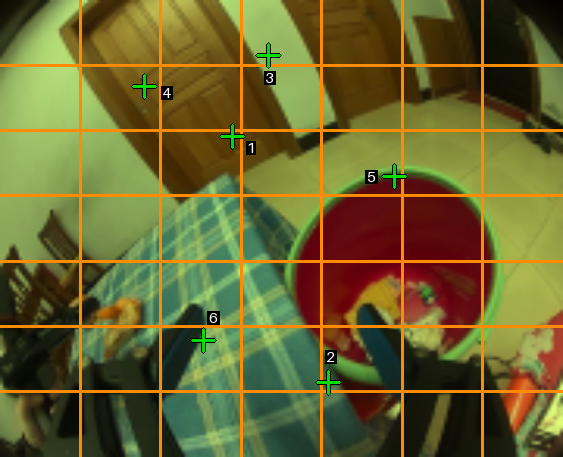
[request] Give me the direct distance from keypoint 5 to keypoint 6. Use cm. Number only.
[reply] 29.6
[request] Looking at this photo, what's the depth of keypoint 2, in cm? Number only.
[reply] 12.8
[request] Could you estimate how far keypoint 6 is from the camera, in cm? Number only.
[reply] 19.4
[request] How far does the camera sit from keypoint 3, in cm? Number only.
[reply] 113.5
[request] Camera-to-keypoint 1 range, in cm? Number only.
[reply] 162.3
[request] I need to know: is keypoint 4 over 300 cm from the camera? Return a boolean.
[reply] false
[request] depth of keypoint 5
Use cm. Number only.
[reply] 26.0
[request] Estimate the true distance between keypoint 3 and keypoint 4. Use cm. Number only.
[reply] 90.9
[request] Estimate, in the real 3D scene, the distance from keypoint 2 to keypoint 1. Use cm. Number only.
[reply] 176.2
